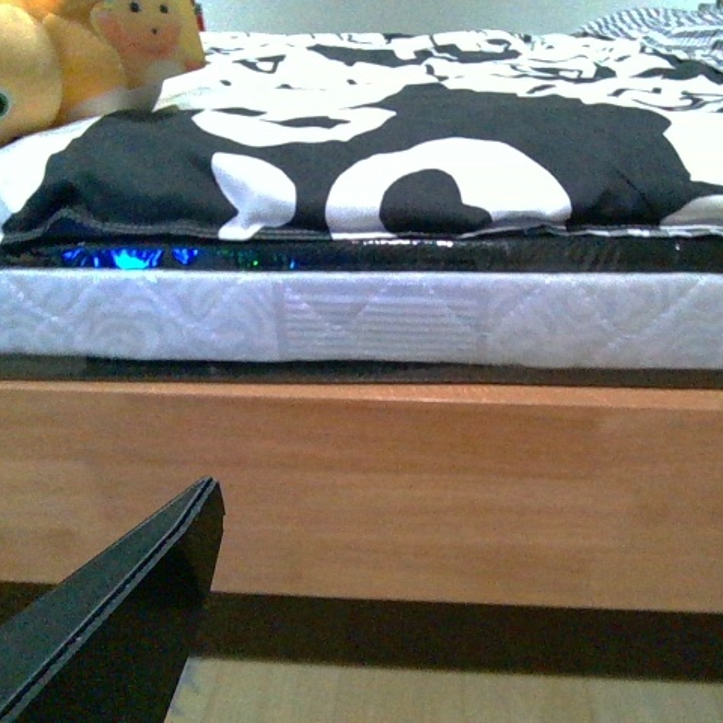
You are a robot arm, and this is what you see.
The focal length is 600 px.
the plush at <32, 67> from fingertips, gripper axes:
8.8 inches left, 1.9 inches up, 11.3 inches forward
